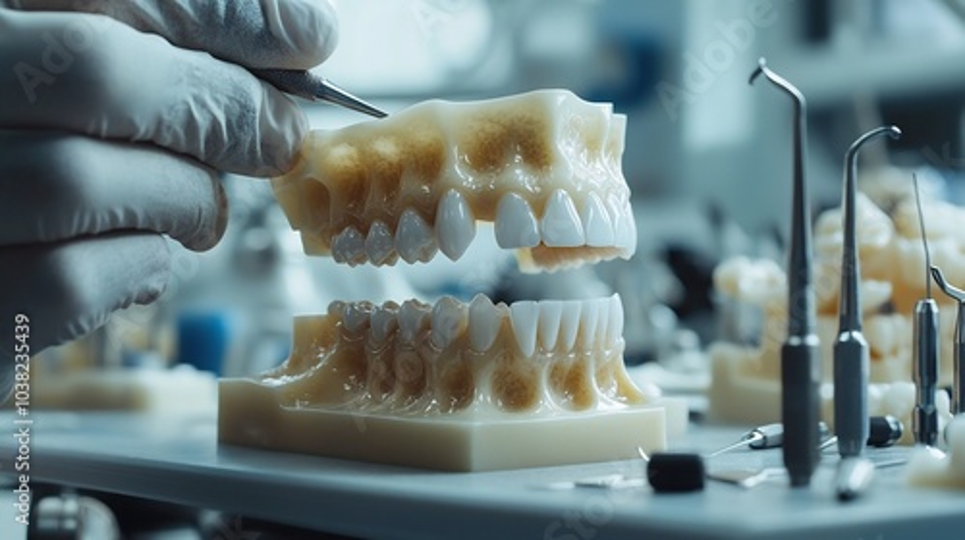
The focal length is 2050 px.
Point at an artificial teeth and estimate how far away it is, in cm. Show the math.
Pixel: (454, 224)
Edge pixels: (454, 189), (456, 259)
Size in the image = √((456 - 454)² + (259 - 189)²) = 70 px
Physical size ≈ 1.1 cm
Distance from the camera = focal length × physical size / size in the image = 2050 × 1.1 / 70 = 32.2 cm
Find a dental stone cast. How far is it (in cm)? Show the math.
Pixel: (450, 388)
Edge pixels: (219, 396), (655, 396)
Size in the image = 655 - 219 = 436 px
Physical size ≈ 6.7 cm
Distance from the camera = focal length × physical size / size in the image = 2050 × 6.7 / 436 = 31.5 cm
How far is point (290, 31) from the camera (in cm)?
32.6
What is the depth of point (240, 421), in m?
0.334
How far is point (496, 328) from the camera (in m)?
0.312
